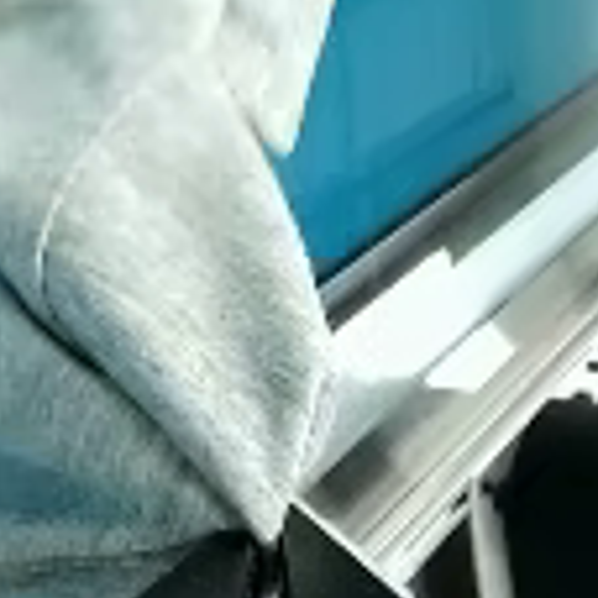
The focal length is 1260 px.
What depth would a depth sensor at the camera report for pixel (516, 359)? It's about 27.1 inches away.
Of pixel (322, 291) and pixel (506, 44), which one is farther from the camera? It would be pixel (506, 44).
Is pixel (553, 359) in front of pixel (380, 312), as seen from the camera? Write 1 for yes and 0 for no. 0
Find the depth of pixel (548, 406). Estimated at 26.5 inches.
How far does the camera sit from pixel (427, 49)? Somewhere near 23.2 inches.
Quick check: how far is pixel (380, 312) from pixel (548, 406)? It comes to 5.8 inches.
